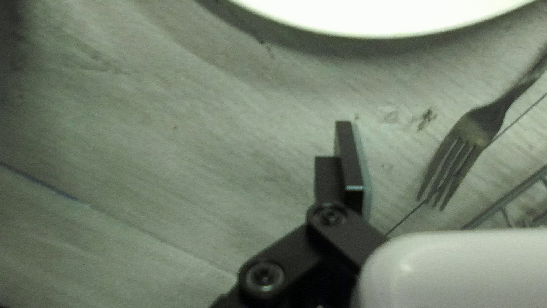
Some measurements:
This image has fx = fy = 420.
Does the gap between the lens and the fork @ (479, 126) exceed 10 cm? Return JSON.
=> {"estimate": true}
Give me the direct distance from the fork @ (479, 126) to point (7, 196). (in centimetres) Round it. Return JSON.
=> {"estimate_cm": 30}
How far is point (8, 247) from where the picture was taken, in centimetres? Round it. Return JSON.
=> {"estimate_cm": 32}
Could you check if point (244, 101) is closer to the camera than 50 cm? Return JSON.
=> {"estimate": true}
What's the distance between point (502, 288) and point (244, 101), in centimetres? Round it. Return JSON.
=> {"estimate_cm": 18}
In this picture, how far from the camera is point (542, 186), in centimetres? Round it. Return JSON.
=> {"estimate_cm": 23}
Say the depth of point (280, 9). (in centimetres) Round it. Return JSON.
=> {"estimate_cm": 17}
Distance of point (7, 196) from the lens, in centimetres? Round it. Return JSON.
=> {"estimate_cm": 29}
